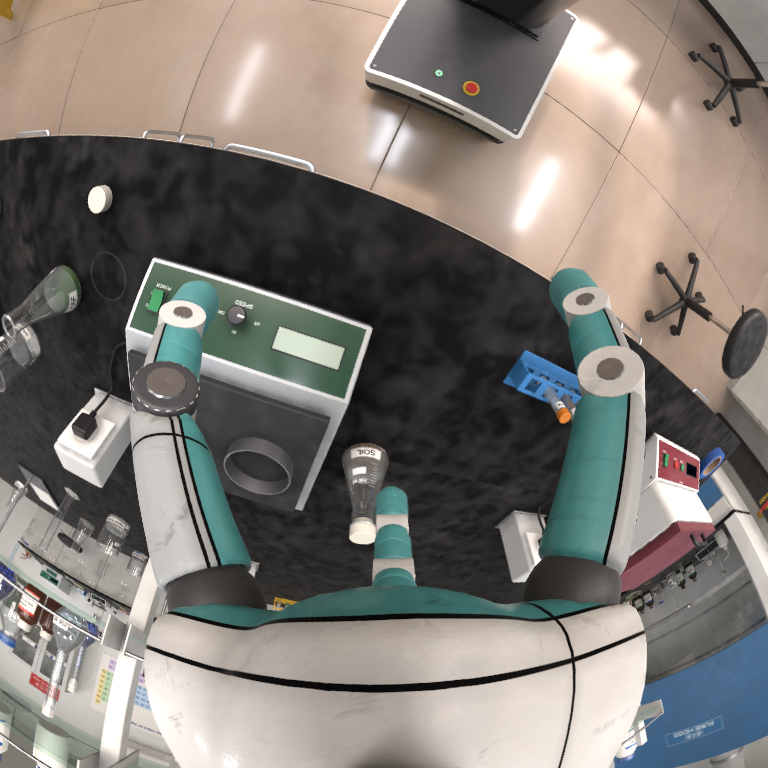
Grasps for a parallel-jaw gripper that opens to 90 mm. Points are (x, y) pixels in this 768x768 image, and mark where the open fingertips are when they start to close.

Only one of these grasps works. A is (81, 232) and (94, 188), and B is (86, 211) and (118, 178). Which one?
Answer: B

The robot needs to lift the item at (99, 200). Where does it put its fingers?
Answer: [[101, 178], [104, 219]]

